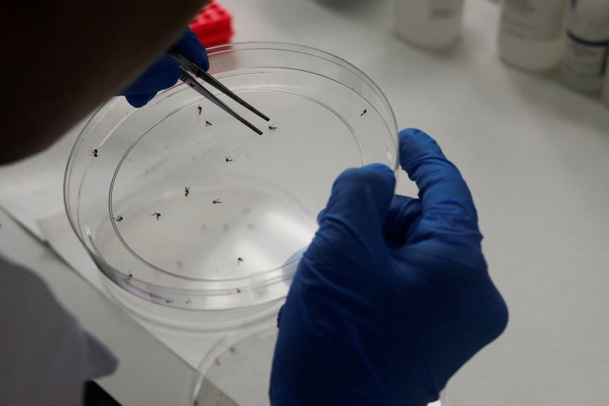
Input: what is distance of the petri dish lid at (224, 177) to the camera
Roughly is fine.
Output: Roughly 48cm.
Input: Distance of the metal forceps at (208, 78) relative to the surface at (312, 18)? Roughly is fine.
Output: Straight line: 19cm.
Input: Can you tell how far the metal forceps is from the camera? Roughly is fine.
Output: I'd say 42cm.
